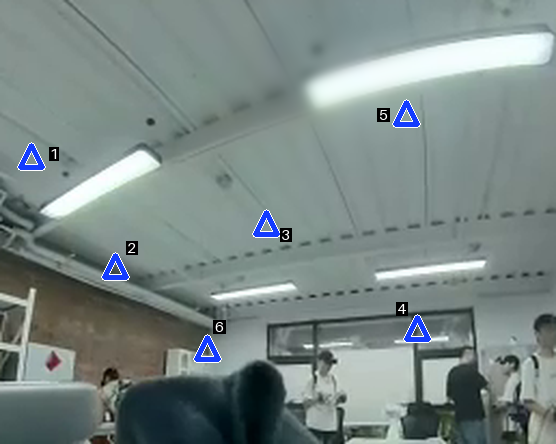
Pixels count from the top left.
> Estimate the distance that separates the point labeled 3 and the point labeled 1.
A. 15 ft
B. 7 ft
B.
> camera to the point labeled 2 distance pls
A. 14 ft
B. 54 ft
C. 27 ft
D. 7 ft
A.
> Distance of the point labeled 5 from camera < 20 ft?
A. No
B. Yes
B.
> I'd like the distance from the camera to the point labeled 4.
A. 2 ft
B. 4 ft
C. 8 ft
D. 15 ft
D.
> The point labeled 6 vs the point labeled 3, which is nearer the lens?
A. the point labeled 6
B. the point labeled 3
B.
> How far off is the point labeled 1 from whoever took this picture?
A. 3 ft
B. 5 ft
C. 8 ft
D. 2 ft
C.
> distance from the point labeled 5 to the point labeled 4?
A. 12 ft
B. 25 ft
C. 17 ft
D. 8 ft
A.
